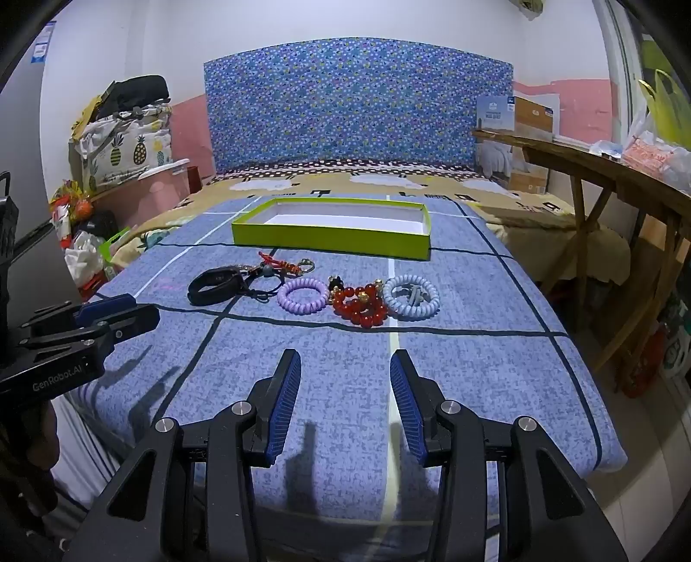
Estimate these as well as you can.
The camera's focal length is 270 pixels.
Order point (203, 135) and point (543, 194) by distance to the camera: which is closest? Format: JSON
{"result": "point (543, 194)"}

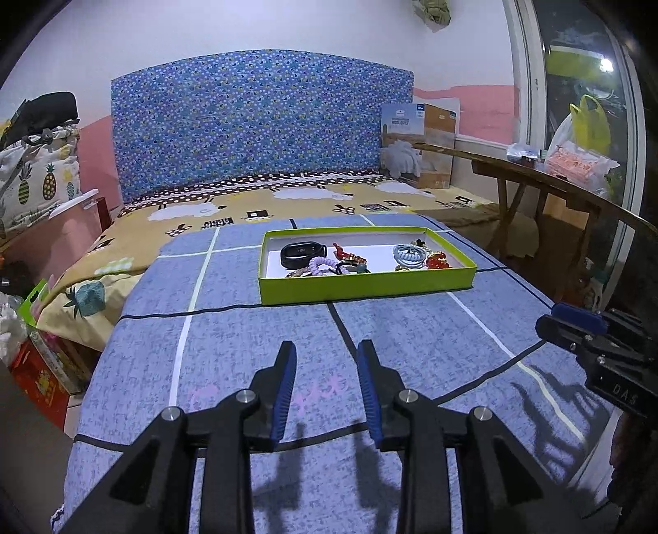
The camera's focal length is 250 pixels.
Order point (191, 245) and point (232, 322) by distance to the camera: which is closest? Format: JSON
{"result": "point (232, 322)"}

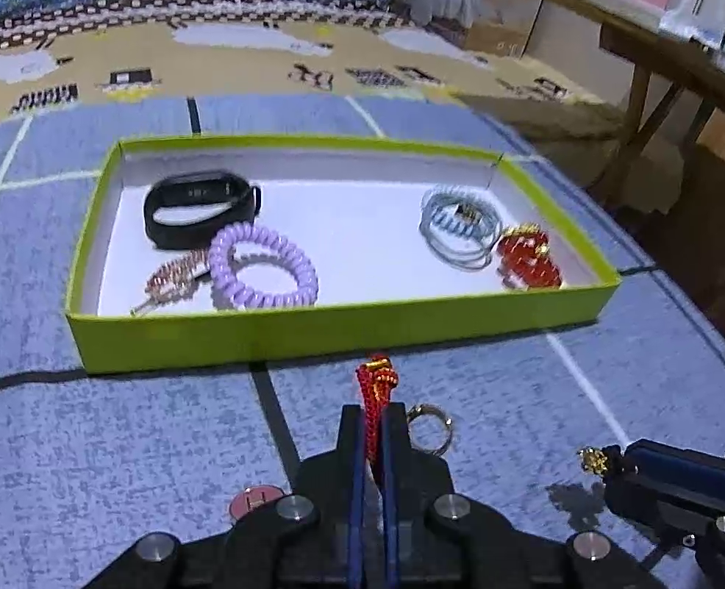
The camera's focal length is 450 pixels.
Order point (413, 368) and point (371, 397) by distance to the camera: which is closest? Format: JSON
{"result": "point (371, 397)"}

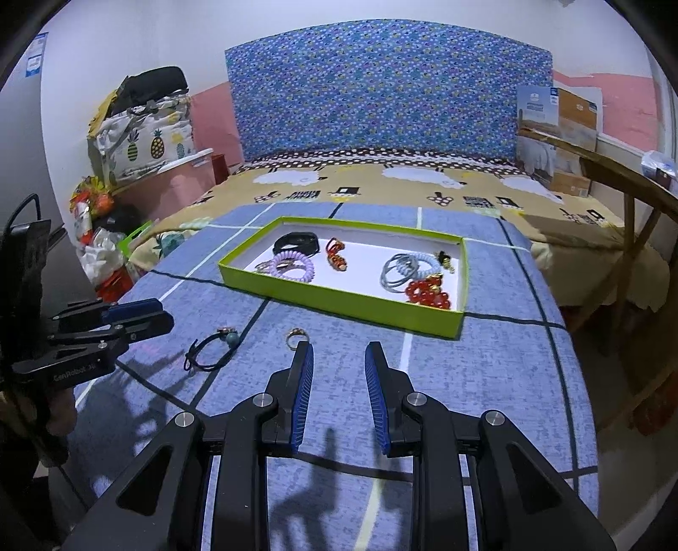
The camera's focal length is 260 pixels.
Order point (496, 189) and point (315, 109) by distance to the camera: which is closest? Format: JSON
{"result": "point (496, 189)"}

